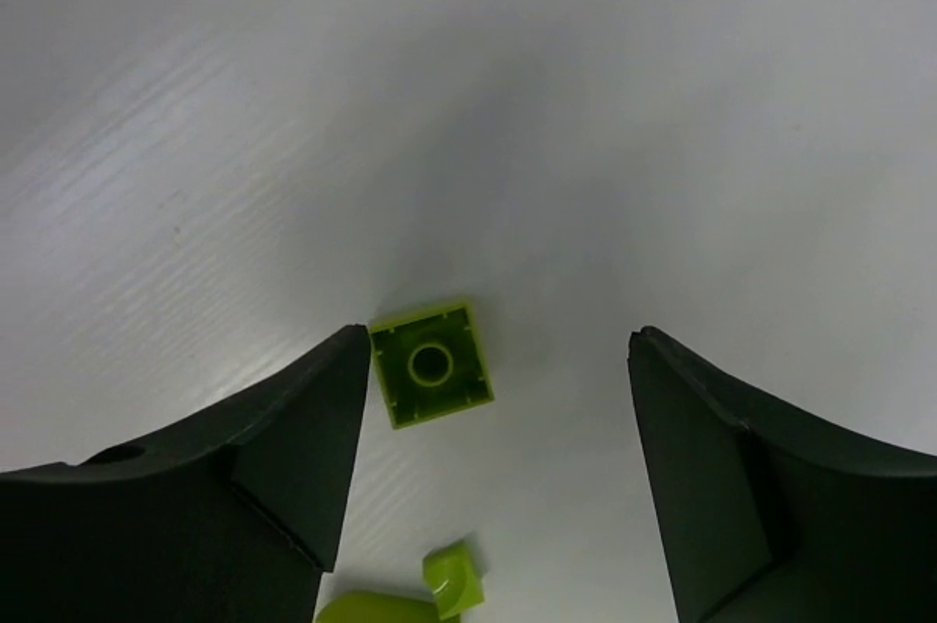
Give the depth of the tiny yellow-green lego @ 450,569 relative to the camera. Answer in centimeters. No need to be exact. Digits only. 20
